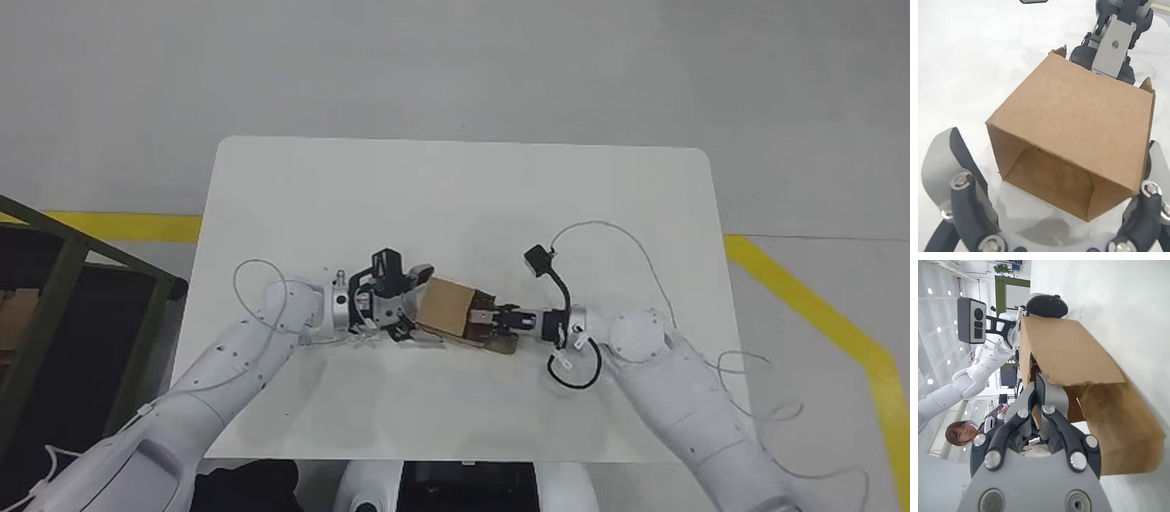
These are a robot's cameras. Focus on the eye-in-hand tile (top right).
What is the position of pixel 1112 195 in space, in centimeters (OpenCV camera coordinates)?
(3.6, 3.7, 8.8)

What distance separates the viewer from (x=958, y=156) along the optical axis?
0.09 metres

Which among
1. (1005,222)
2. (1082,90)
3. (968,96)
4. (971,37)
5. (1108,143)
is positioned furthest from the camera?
(971,37)

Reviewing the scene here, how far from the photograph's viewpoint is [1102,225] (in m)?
0.13

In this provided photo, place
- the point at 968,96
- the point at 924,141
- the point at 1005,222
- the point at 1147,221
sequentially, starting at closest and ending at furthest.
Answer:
the point at 1147,221, the point at 1005,222, the point at 924,141, the point at 968,96

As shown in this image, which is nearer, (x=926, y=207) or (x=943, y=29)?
(x=926, y=207)

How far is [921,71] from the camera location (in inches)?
8.96

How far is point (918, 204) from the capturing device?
0.13 m

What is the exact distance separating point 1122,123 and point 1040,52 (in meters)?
0.23

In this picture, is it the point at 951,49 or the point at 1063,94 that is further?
the point at 951,49

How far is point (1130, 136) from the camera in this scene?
0.09 metres

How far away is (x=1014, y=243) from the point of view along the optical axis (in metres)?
0.06

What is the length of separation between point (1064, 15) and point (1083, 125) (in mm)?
376

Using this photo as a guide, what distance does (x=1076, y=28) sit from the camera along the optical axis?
348 millimetres

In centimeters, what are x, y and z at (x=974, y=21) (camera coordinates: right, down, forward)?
(-12.6, -18.8, 32.3)

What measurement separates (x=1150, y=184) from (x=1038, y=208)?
9.1cm

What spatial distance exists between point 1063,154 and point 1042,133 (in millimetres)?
15

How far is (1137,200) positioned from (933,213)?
141 millimetres

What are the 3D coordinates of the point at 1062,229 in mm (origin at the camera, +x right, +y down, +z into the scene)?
(14, 81, 130)

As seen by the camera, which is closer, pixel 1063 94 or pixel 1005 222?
pixel 1063 94

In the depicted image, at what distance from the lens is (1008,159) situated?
13.9 centimetres

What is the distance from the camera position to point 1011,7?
37.7 cm

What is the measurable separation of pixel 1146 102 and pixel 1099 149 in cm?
4.9
